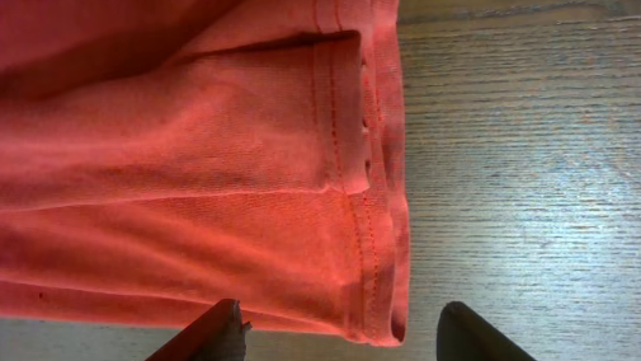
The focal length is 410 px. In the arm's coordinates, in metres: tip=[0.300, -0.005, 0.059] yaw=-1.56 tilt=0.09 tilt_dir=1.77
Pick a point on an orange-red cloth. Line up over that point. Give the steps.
Orange-red cloth: at (170, 99)
Where the gripper would land: (356, 195)
Gap right in the image ≈ -0.060 m
Gap up in the image ≈ 0.037 m
Image right, in the arm's axes = (cos(yaw), sin(yaw)) = (cos(-1.56), sin(-1.56)) = (0.011, -1.000)
Image up, in the arm's axes = (-sin(yaw), cos(yaw)) = (1.000, 0.011)
Move = gap right * image right + gap up * image up = -0.060 * (0.011, -1.000) + 0.037 * (1.000, 0.011) = (0.036, 0.060) m
Goal = tip + move = (0.300, -0.005) + (0.036, 0.060) = (0.336, 0.055) m
Distance to move = sqrt(0.036^2 + 0.060^2) = 0.070 m
Lined up before the move (within 0.02 m)? 0.070 >= 0.02, so no
